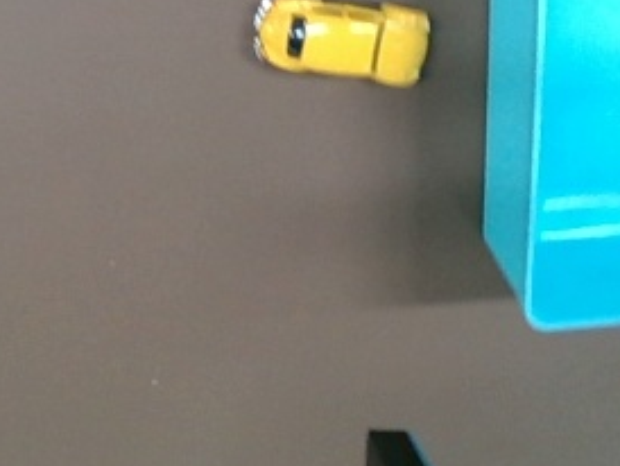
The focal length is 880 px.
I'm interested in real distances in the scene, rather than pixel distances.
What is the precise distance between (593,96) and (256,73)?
22.5 centimetres

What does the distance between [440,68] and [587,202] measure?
0.145 meters

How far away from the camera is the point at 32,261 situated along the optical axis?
590 mm

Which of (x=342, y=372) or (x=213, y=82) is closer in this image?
(x=213, y=82)

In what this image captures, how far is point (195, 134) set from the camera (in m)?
0.573

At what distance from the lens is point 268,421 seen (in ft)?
2.193

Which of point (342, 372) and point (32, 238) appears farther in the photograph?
point (342, 372)

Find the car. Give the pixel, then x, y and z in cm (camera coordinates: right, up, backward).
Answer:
(345, 35), at (2.1, 12.0, -52.9)

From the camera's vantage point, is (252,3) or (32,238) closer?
(252,3)

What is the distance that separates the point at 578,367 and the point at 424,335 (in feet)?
0.388

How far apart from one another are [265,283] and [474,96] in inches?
7.47

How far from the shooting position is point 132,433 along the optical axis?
655 millimetres

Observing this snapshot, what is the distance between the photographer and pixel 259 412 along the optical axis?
0.664m

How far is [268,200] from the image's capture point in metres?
0.599

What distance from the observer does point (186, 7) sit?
0.539 metres

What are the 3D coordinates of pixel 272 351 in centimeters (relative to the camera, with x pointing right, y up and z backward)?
(-2.8, -8.4, -64.6)

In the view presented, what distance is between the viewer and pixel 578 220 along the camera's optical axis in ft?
2.102

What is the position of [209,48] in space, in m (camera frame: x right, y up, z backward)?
(-0.064, 0.118, -0.551)
